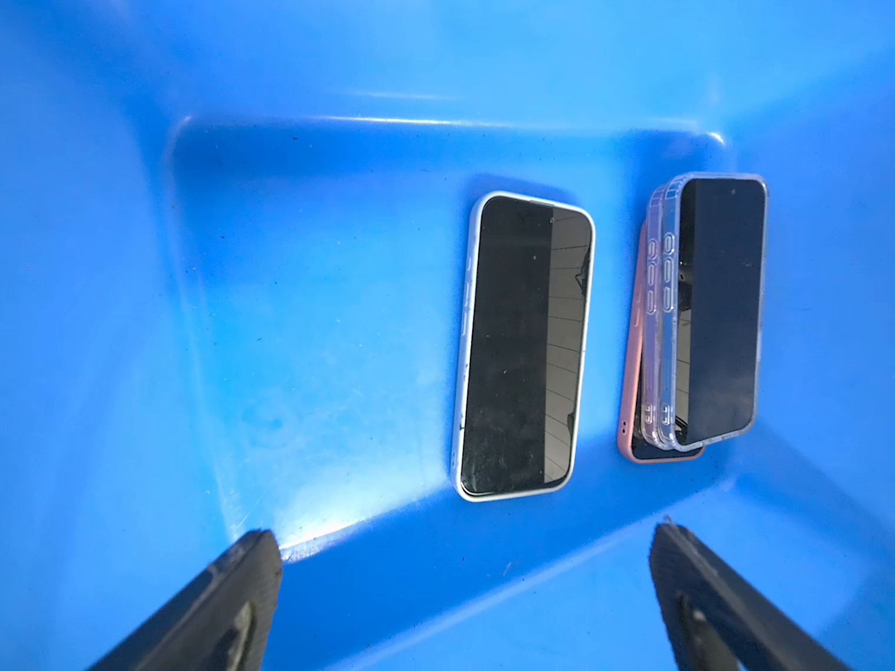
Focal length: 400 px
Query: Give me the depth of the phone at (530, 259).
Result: approx. 21.5 centimeters
